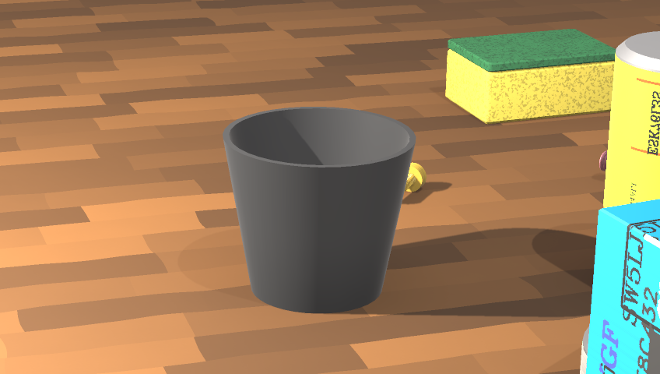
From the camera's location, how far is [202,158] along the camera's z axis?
3.310 ft

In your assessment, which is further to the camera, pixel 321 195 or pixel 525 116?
pixel 525 116

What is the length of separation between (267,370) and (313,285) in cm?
6.4

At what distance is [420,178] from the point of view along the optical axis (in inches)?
37.67

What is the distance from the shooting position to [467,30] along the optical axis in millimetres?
1300

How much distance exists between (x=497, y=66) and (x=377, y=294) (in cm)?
29.2

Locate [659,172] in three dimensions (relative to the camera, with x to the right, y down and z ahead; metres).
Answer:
(0.152, -0.007, 0.789)

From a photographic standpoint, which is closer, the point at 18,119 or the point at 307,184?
the point at 307,184

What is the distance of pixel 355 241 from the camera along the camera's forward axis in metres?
0.788

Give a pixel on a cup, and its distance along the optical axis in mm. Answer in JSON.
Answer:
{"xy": [317, 210], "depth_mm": 775}

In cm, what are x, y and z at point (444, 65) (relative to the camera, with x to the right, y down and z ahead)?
(8.1, -8.5, 120.7)

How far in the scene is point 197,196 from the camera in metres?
0.948

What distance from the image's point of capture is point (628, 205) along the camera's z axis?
593 millimetres

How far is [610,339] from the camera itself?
1.951 ft

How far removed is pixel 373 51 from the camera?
4.063ft

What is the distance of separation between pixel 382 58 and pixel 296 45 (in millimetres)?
69

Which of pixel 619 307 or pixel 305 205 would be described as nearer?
pixel 619 307

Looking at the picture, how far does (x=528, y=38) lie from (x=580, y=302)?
1.115 feet
